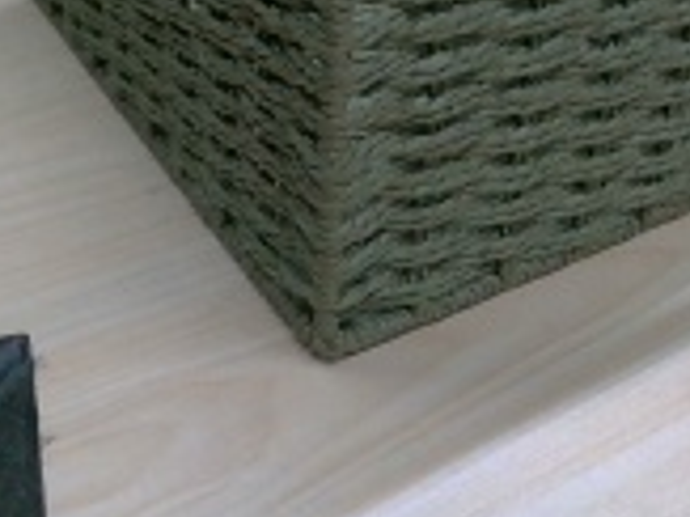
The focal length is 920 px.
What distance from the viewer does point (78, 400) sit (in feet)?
0.78

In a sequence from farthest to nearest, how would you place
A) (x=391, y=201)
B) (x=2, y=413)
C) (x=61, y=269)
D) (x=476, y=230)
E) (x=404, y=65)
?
(x=61, y=269), (x=476, y=230), (x=391, y=201), (x=404, y=65), (x=2, y=413)

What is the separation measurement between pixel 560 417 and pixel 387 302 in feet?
0.18

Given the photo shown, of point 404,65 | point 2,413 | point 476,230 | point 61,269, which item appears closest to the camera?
point 2,413

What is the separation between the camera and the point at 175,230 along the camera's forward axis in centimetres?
29.0

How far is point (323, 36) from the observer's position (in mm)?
196

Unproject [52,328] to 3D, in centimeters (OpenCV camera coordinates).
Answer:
(-8.2, 2.0, 25.6)

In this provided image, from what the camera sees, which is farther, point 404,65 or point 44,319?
point 44,319

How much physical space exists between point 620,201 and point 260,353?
11.7 cm

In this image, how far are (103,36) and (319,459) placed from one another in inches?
7.26

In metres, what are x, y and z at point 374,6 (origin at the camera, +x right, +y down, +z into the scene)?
(0.006, -0.052, 0.195)

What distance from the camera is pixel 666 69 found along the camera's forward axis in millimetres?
259

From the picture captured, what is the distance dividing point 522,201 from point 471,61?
0.05 metres

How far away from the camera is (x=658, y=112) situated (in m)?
0.27

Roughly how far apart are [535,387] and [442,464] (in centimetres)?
3.7

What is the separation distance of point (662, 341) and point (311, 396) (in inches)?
3.97

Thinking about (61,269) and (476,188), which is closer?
(476,188)

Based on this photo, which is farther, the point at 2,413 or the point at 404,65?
the point at 404,65

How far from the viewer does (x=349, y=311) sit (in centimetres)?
24.1

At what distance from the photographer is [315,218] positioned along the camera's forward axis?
22.4 centimetres

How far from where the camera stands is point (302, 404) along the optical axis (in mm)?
239

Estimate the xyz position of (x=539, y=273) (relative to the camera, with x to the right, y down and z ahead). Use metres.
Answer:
(0.058, 0.005, 0.277)

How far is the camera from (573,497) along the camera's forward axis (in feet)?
0.72
